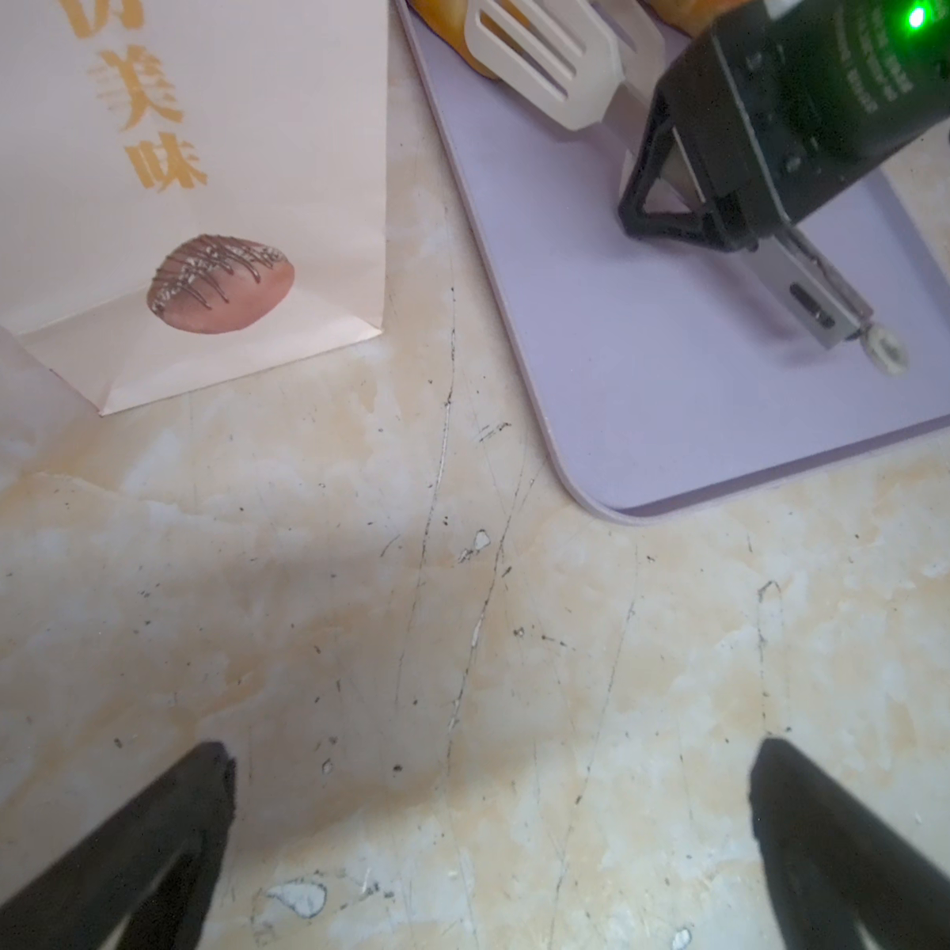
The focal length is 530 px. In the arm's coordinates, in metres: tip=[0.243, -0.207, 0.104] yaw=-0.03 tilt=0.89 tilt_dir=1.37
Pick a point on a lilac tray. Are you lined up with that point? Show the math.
Lilac tray: pixel (693, 400)
Where the gripper would land if lowered vertically: (425, 748)
Gap right in the picture ≈ 0.118 m
Gap up in the picture ≈ 0.136 m
Picture right, in the arm's axes = (cos(yaw), sin(yaw)) = (cos(-0.03), sin(-0.03)) = (1.000, -0.030)
Picture up, in the arm's axes = (-sin(yaw), cos(yaw)) = (0.030, 1.000)
Move = gap right * picture right + gap up * picture up = 0.118 * (1.000, -0.030) + 0.136 * (0.030, 1.000) = (0.122, 0.132) m
New position = tip + move = (0.243, -0.207) + (0.122, 0.132) = (0.365, -0.075) m
Length of the move = sqrt(0.122^2 + 0.132^2) = 0.180 m
Lined up (within 0.02 m)? 0.180 >= 0.02, so no
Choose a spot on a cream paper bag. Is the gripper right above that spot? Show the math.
Cream paper bag: pixel (55, 136)
Where the gripper would land if lowered vertically: (425, 748)
Gap right in the picture ≈ -0.095 m
Gap up in the picture ≈ 0.114 m
Picture right, in the arm's axes = (cos(yaw), sin(yaw)) = (cos(-0.03), sin(-0.03)) = (1.000, -0.030)
Picture up, in the arm's axes = (-sin(yaw), cos(yaw)) = (0.030, 1.000)
Move = gap right * picture right + gap up * picture up = -0.095 * (1.000, -0.030) + 0.114 * (0.030, 1.000) = (-0.092, 0.117) m
New position = tip + move = (0.243, -0.207) + (-0.092, 0.117) = (0.151, -0.090) m
Length of the move = sqrt((-0.092)^2 + 0.117^2) = 0.149 m
Lined up (within 0.02 m)? 0.149 >= 0.02, so no
